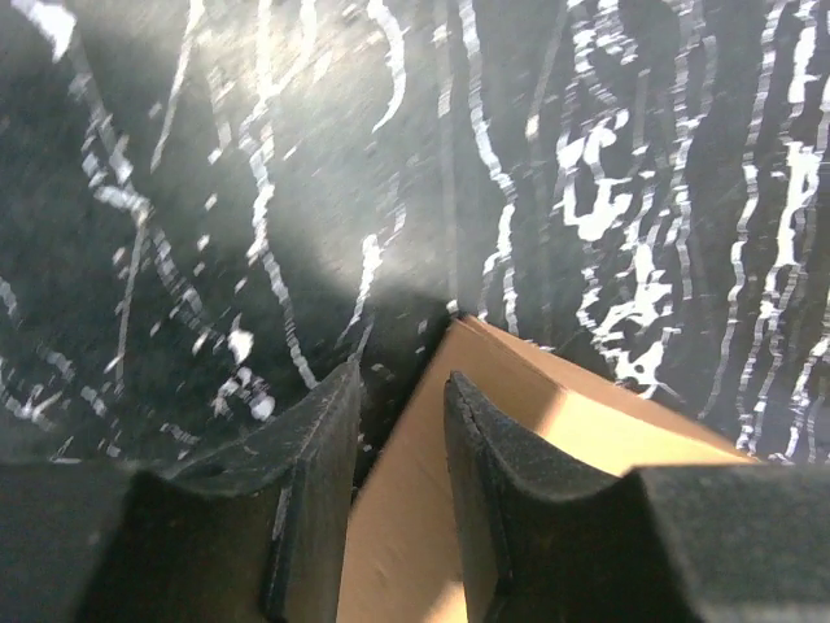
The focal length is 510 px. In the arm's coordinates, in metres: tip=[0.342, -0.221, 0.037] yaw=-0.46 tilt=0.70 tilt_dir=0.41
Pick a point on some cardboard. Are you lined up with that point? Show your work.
Cardboard: at (402, 563)
Going straight down, the gripper lands at: (372, 355)
Gap right in the image ≈ -0.006 m (as if seen from straight overhead; perspective puts the point's pixel right of the landing spot)
Gap up in the image ≈ -0.056 m
Image right, in the arm's axes = (cos(yaw), sin(yaw)) = (cos(-0.46), sin(-0.46)) = (0.896, -0.444)
Image up, in the arm's axes = (-sin(yaw), cos(yaw)) = (0.444, 0.896)
Move = gap right × image right + gap up × image up = -0.006 × (0.896, -0.444) + (-0.056) × (0.444, 0.896) = (-0.030, -0.048) m
New position = tip + move = (0.342, -0.221) + (-0.030, -0.048) = (0.312, -0.269) m
Distance to move = √((-0.030)² + (-0.048)²) = 0.057 m
Lined up (within 0.02 m)? 0.057 ≥ 0.02, so no
